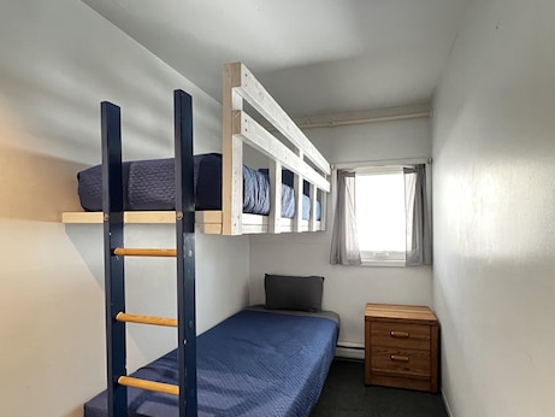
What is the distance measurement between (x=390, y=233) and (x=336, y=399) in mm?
1681

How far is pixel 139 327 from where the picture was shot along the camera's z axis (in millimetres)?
1905

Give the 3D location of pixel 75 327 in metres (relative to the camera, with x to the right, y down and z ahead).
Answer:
(-1.02, 0.61, 1.54)

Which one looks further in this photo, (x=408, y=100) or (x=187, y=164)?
(x=408, y=100)

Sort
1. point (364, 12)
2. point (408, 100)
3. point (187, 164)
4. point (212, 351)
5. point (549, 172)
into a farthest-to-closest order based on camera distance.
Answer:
point (408, 100), point (212, 351), point (364, 12), point (187, 164), point (549, 172)

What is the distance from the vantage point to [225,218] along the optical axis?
1.29m

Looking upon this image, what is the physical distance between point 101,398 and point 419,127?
11.0ft

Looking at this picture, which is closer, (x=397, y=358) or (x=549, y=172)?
(x=549, y=172)

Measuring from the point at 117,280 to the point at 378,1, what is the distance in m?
1.96

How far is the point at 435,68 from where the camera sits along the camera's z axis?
2.37 m

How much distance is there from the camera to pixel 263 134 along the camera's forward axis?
1.54 metres

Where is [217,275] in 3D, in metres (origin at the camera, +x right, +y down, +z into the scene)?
(-0.56, 0.65, 2.86)

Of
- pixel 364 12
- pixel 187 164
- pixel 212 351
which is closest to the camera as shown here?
pixel 187 164

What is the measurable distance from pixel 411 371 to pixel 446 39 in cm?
254

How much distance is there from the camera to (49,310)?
1.43 meters

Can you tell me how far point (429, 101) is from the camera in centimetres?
297

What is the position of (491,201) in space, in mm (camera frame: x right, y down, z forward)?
(918, -23, 1238)

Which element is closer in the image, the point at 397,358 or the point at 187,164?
the point at 187,164

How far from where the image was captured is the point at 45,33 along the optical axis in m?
1.56

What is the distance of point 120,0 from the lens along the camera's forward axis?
1749 mm

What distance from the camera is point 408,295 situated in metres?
2.96

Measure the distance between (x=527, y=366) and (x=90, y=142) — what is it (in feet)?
7.18

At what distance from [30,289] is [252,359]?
1.27 m
